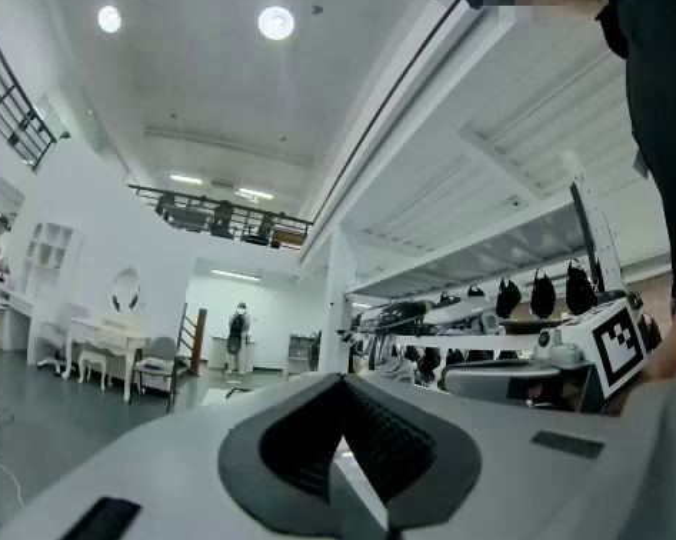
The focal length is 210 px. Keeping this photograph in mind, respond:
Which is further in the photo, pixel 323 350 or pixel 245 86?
pixel 245 86

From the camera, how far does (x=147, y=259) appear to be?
2485 mm

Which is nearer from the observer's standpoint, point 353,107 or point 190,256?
point 190,256

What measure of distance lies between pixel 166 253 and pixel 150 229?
0.463m

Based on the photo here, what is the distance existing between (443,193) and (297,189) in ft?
20.050

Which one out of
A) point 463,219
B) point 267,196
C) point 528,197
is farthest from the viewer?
point 267,196

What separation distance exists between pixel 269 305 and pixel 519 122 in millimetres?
5701

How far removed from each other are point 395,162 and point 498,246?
1006mm

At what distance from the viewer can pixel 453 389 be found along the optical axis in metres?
0.162

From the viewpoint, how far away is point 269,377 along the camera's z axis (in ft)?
14.651

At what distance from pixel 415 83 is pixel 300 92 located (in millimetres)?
3909

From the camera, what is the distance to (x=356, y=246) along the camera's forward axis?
2422 millimetres

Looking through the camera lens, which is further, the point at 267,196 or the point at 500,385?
the point at 267,196

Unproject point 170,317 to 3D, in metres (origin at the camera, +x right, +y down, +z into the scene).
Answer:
(-2.248, 0.642, 2.468)

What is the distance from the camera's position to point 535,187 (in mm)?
1614

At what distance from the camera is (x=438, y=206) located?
234.4 cm

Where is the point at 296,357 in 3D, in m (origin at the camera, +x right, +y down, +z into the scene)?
(-1.069, 2.260, 5.281)

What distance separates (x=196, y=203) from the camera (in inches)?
192.03

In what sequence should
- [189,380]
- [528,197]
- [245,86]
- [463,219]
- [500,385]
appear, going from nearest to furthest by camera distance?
[500,385], [528,197], [463,219], [189,380], [245,86]

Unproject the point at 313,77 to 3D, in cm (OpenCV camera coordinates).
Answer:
(-49.9, -379.7, 342.3)

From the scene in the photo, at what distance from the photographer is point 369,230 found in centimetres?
308.9

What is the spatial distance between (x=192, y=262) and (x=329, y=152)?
433.1 centimetres

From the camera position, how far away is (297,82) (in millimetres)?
3564
